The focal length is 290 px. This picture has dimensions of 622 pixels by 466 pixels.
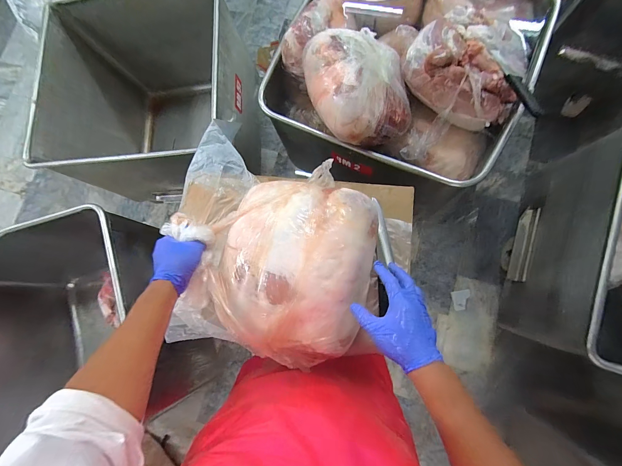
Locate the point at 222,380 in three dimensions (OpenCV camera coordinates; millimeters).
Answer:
(-421, 699, 1360)

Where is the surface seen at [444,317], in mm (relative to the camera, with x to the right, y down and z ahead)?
(603, 380, 1295)

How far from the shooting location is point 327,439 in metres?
0.294

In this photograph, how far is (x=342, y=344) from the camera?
0.518 meters

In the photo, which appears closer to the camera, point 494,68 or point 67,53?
point 494,68

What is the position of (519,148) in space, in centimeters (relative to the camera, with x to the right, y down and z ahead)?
(97.4, -39.7, 134.0)

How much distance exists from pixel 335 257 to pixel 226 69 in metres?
0.779

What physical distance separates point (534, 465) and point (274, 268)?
976 millimetres

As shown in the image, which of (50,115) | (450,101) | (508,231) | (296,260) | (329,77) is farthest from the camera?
(508,231)

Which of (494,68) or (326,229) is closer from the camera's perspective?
(326,229)

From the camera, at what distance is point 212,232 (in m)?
0.565

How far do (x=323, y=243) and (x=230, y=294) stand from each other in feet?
0.640

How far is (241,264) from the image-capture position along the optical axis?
51.3 centimetres

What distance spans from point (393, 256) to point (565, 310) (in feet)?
1.695

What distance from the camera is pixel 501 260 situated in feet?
4.203

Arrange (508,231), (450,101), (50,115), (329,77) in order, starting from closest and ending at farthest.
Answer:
(329,77), (450,101), (50,115), (508,231)

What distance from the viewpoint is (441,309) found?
1.302 meters

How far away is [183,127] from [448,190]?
3.919 feet

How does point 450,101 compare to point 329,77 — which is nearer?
point 329,77

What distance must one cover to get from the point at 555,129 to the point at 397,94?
3.710 ft

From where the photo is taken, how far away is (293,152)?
1037mm

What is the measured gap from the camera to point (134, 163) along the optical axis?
1111mm

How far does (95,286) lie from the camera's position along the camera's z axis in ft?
4.380
